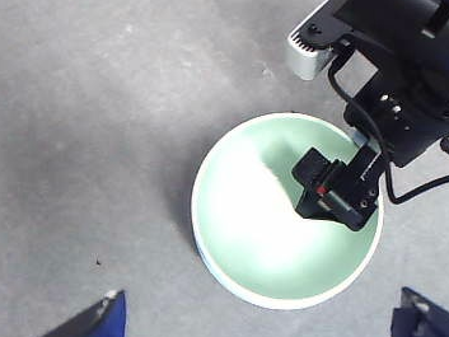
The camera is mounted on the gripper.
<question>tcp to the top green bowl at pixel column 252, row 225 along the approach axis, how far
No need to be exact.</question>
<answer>Roughly 32 centimeters</answer>
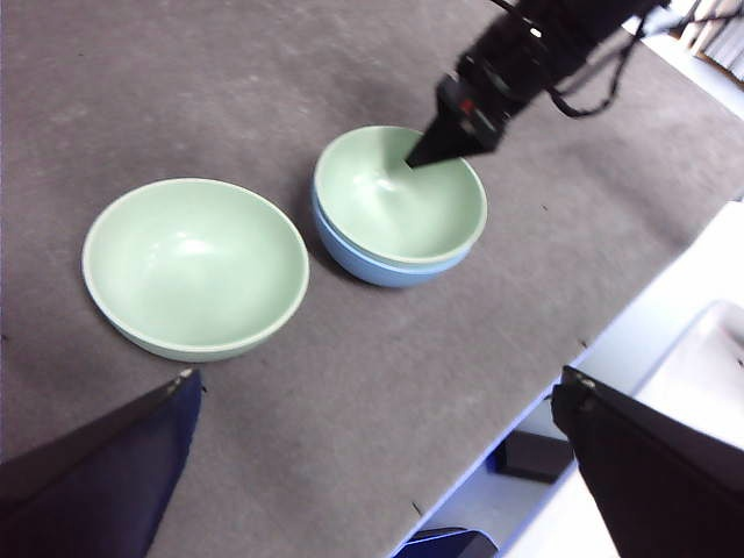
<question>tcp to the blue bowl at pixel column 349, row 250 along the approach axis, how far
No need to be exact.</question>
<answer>Roughly 26 centimeters</answer>
